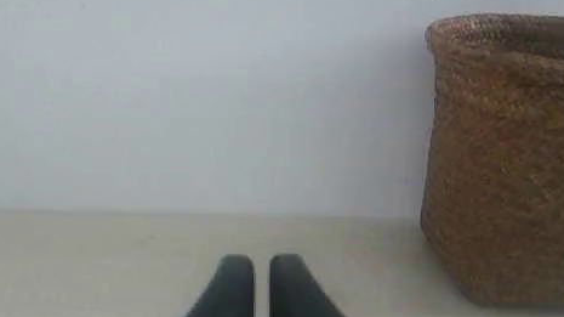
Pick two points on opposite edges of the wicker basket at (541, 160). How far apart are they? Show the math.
Actual size ≈ 30.1 cm
Opposite edges: (535, 307), (543, 16)
Size in pixels = √((543 − 535)² + (307 − 16)²) = 291 px
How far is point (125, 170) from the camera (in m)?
0.690
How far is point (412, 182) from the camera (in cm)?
69.8
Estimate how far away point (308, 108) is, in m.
0.662
